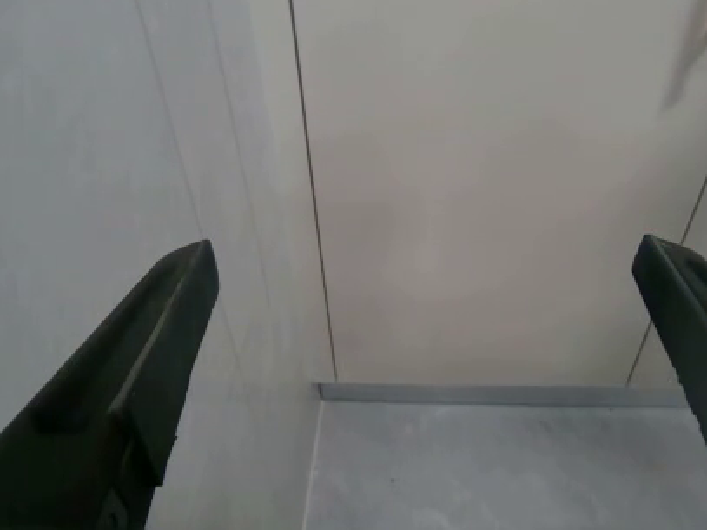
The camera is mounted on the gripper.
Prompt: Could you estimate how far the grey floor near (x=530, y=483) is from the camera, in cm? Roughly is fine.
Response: 75 cm

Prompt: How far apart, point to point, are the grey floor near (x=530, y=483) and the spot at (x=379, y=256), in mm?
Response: 407 mm

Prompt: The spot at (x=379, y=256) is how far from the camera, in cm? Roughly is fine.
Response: 60 cm

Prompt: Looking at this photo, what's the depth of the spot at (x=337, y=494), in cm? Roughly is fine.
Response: 76 cm

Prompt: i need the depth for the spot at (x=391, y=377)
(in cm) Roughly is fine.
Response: 73 cm

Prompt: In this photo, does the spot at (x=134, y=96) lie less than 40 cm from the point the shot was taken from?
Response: yes

